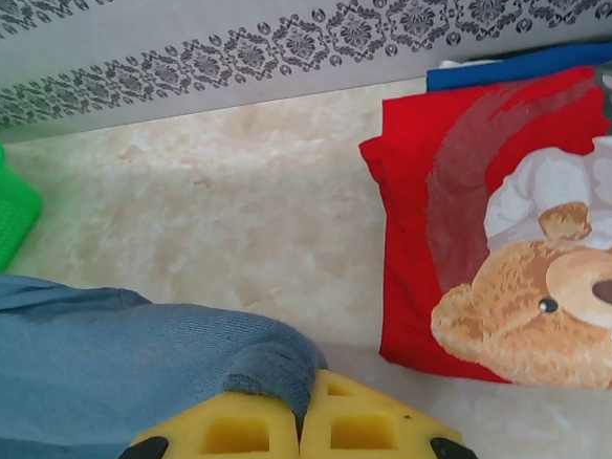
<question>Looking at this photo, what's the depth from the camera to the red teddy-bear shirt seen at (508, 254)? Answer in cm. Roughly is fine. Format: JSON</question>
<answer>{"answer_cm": 26}</answer>
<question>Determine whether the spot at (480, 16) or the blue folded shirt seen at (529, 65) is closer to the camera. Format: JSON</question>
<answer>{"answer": "blue folded shirt seen at (529, 65)"}</answer>
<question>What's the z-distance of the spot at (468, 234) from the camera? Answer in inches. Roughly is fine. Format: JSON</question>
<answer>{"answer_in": 11}</answer>
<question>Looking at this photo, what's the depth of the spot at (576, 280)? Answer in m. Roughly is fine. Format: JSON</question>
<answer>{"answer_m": 0.24}</answer>
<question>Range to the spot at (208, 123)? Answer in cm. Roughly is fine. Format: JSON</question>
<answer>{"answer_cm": 54}</answer>
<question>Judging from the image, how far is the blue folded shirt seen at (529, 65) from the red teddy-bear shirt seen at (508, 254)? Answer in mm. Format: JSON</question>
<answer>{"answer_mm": 153}</answer>
